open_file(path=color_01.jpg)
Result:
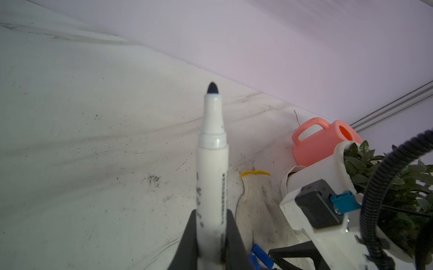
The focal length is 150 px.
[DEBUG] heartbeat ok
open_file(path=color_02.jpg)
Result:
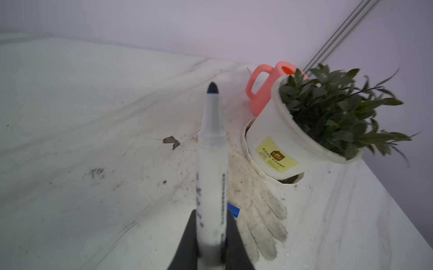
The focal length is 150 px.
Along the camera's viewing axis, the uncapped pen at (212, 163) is 6 cm out.
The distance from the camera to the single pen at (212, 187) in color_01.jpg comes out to 6 cm.
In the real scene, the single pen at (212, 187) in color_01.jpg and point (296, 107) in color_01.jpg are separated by 59 cm, point to point.
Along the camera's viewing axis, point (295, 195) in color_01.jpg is 16 cm out.
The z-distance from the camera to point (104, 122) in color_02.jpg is 27 cm.
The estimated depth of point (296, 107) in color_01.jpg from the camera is 56 cm.
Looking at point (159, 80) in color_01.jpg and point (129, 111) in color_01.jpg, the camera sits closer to point (129, 111) in color_01.jpg.
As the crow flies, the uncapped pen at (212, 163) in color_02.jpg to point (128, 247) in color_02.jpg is 22 cm.
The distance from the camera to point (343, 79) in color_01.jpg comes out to 47 cm.
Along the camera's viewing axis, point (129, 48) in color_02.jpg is 39 cm out.
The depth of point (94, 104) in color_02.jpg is 28 cm.
